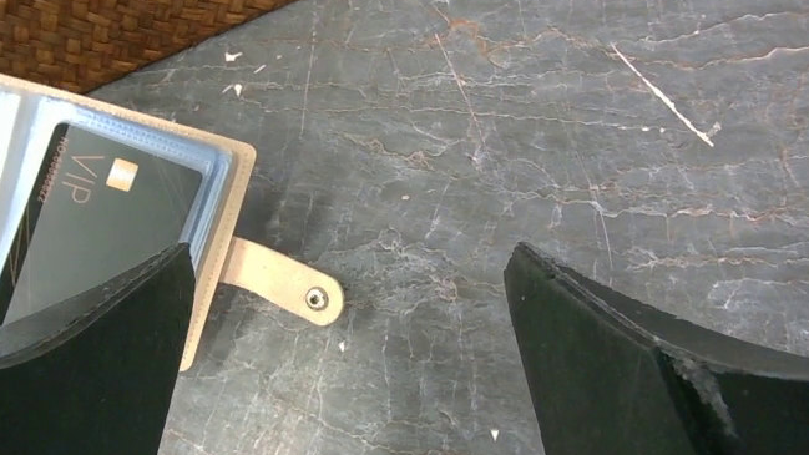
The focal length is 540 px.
### Were the dark VIP card at pixel (x=114, y=196) exchanged with an item placed at the very middle of the picture, in which direction, right or left, would the item be carried?
Left

### Which side edge of the image is the beige card holder at pixel (x=242, y=264) close to, right or left?
Left

### If the gripper's shell got scuffed by the dark VIP card at pixel (x=114, y=196), which side, left or right in the camera's view, would the scuff most likely be on?
Left

